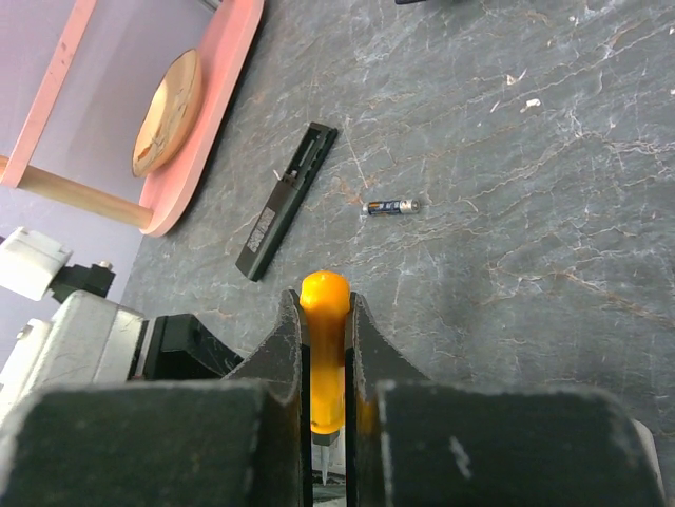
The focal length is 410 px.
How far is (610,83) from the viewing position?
0.660 ft

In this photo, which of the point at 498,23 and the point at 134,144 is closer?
the point at 498,23

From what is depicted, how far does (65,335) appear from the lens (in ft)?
0.40

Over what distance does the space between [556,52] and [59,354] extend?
0.886 ft

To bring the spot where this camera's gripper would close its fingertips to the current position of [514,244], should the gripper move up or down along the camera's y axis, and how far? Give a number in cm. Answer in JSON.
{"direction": "up", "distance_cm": 2.3}

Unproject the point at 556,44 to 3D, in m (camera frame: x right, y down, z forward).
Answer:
(0.124, -0.117, 0.229)

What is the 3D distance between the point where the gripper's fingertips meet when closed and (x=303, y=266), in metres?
0.19

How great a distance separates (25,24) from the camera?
602 mm

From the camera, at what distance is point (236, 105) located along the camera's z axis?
1.780 ft

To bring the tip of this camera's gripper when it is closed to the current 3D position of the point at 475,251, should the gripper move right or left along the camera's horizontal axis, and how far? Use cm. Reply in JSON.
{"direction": "right", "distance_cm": 7.9}

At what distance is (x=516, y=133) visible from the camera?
230 millimetres

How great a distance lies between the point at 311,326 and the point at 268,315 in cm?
22.9

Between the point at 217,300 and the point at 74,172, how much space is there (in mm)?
415

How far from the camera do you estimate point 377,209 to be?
28.2 cm

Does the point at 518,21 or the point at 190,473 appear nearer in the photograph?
the point at 190,473

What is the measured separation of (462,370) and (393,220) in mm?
109

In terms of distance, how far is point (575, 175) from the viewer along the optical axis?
20.0 centimetres

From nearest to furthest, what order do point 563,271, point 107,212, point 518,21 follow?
1. point 563,271
2. point 518,21
3. point 107,212

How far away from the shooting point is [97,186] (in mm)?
671

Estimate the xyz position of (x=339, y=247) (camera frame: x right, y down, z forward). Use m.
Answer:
(0.003, -0.005, 0.310)

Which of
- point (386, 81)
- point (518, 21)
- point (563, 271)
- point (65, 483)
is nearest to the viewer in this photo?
point (65, 483)

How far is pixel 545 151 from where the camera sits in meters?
0.21

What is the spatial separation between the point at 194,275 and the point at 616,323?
41.5 cm

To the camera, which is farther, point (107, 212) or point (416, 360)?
point (107, 212)

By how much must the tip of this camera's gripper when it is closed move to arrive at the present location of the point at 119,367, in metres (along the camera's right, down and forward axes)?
(-0.064, 0.017, -0.023)

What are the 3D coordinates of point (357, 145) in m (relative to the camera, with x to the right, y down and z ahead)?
(0.017, -0.087, 0.331)
